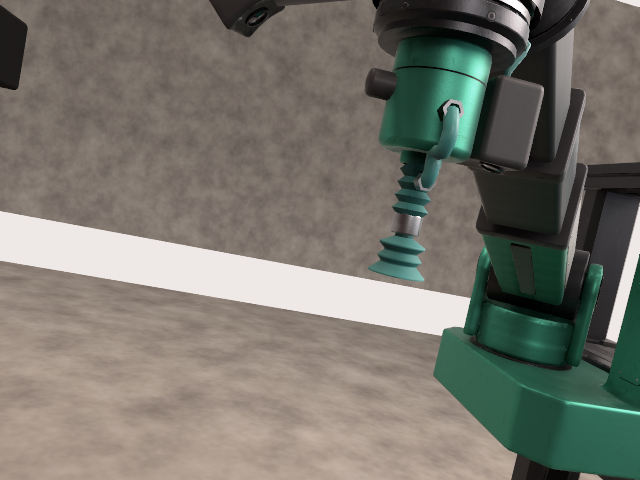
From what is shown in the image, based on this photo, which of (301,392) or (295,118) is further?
(295,118)

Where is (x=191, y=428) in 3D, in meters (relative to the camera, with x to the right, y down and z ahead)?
(-0.557, 0.816, 2.280)

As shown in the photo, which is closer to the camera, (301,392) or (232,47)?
(301,392)

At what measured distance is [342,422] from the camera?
8.762ft

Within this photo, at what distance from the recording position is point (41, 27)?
7.310 metres

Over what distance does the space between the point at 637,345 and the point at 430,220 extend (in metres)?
7.859

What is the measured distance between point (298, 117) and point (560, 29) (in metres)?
7.884

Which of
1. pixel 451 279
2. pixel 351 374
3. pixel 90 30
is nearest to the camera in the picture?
pixel 351 374

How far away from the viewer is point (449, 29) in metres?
0.196

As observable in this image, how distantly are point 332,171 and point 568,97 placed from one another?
777.3cm

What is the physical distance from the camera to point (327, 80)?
26.130 feet

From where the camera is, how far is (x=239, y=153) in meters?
7.887

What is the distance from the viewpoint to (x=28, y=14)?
23.849 feet

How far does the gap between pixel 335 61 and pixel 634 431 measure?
25.781ft

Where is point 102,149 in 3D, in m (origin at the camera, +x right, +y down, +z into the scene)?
(-3.139, -1.306, 7.596)

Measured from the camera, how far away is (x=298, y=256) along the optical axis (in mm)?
8184

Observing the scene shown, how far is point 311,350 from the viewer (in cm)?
381.9

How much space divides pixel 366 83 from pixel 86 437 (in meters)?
2.198

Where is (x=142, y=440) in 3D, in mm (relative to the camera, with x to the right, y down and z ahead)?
(-707, 799, 2098)

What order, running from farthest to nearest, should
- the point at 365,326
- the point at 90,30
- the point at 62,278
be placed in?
the point at 90,30 → the point at 365,326 → the point at 62,278

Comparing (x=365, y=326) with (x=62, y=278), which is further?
(x=365, y=326)

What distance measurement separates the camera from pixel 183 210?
7854 millimetres

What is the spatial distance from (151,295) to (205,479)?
2.759 m
